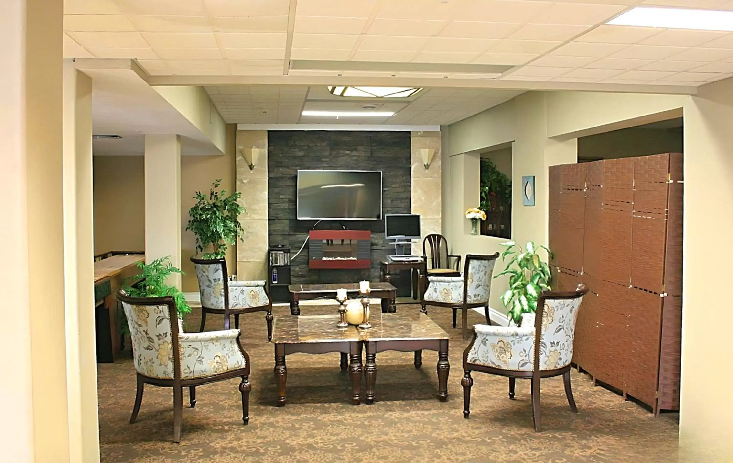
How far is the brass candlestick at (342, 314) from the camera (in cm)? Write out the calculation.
Edge pixels: (344, 297), (344, 327)
Physical span ≈ 25.8 cm
Apparent span = 327 − 297 = 30 px
Focal length ≈ 640 px
Depth = focal length × physical span ÷ apparent span = 640 × 25.8 ÷ 30 = 550.4 cm
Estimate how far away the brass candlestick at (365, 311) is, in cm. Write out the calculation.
Edge pixels: (365, 289), (364, 329)
Physical span ≈ 33.0 cm
Apparent span = √((365 − 364)² + (329 − 289)²) = 40 px
Depth = focal length × physical span ÷ apparent span = 640 × 33.0 ÷ 40 = 528.0 cm
